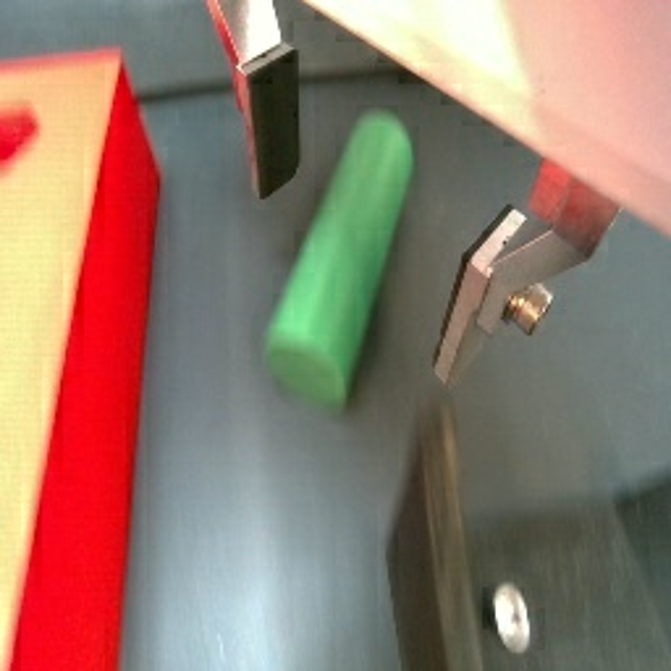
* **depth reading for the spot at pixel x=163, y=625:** 0.128 m
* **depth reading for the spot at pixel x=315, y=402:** 0.160 m
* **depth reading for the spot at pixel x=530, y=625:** 0.120 m
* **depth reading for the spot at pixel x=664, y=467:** 0.146 m
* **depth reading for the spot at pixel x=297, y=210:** 0.208 m
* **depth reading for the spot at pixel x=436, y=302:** 0.180 m
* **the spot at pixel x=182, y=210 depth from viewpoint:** 0.210 m
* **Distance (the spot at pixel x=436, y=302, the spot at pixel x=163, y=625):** 0.138 m
